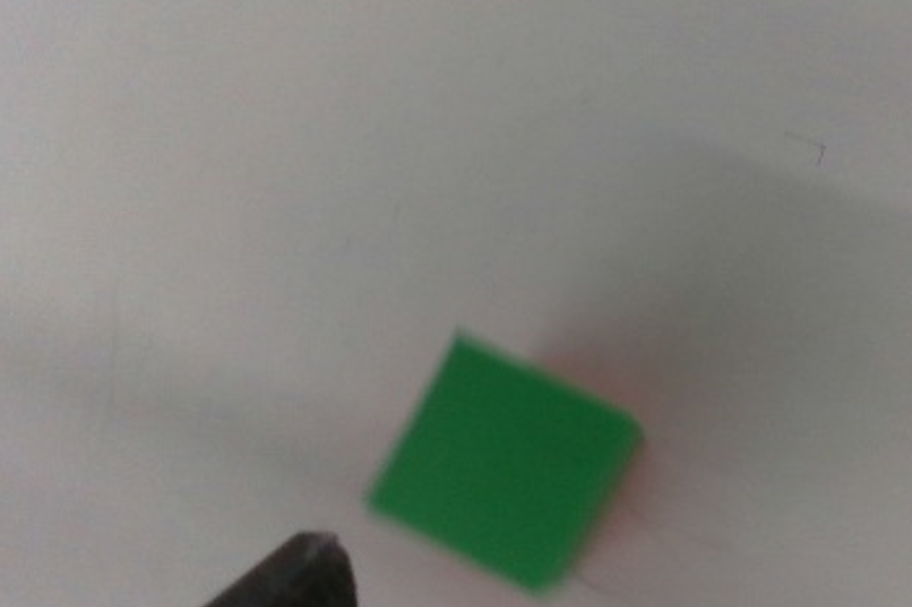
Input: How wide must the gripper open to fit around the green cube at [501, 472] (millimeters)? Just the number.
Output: 50
